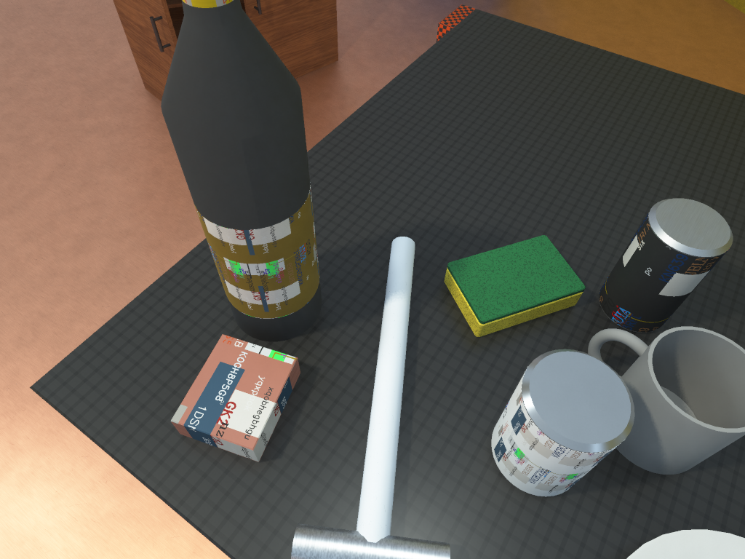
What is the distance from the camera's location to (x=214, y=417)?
413mm

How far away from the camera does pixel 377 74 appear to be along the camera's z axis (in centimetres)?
206.0

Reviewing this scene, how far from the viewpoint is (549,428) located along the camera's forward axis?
331mm

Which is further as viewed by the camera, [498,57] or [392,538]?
[498,57]

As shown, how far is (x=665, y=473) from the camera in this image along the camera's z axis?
42.0 centimetres

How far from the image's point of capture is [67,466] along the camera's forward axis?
3.667ft

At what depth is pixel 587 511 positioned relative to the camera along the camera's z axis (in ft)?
1.33

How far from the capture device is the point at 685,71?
6.951 ft

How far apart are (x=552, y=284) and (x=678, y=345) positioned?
0.12 metres

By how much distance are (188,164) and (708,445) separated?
408mm

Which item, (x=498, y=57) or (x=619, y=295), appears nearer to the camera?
(x=619, y=295)

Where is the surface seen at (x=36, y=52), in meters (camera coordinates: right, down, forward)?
(-1.369, -0.925, 2.110)

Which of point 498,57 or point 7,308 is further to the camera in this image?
point 7,308

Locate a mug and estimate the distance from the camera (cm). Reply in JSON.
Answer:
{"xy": [692, 385], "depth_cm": 44.1}

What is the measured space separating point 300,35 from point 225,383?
1.79 m

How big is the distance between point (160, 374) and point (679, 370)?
45.3 cm

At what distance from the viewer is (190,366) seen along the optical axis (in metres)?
0.47

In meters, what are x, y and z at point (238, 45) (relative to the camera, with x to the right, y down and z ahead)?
(-0.075, -0.130, 0.288)
